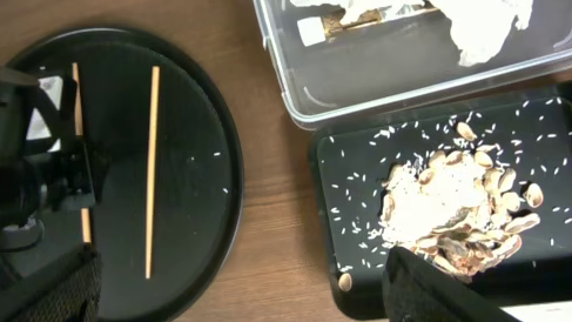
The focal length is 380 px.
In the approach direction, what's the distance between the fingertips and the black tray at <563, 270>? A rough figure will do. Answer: 20 cm.
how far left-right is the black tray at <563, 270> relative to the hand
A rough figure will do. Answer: Right 30 cm.
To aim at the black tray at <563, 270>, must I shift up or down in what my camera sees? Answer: Down.
